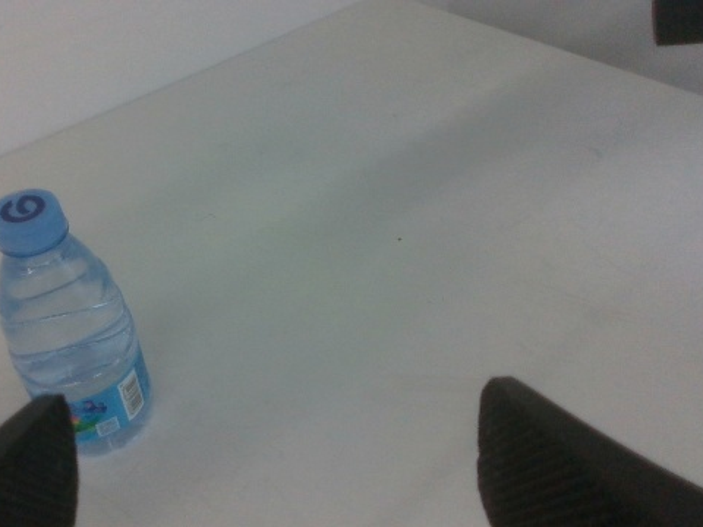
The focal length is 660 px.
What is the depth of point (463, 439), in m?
0.374
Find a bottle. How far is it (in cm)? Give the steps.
Position in the image: (68, 327)
Opposite edges: (6, 340), (123, 301)
Span in pixels = √((123 − 6)² + (340 − 301)²) = 123 px
True span ≈ 5.7 cm
Depth = focal length × true span / span in pixels = 660 × 5.7 / 123 = 30.6 cm
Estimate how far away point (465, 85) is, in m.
0.678
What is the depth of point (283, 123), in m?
0.650
